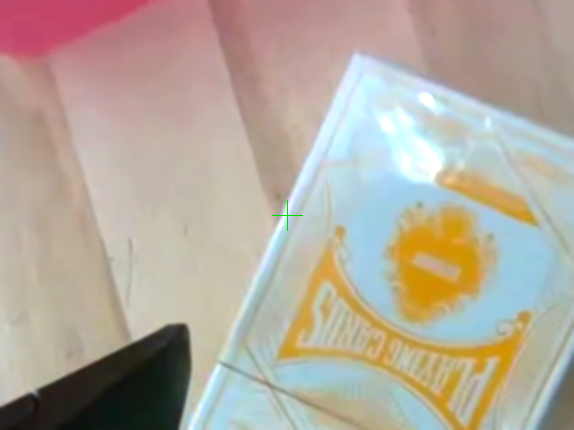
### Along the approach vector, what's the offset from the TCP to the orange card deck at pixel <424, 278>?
approximately 1 centimetre

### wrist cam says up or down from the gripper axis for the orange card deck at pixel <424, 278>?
up

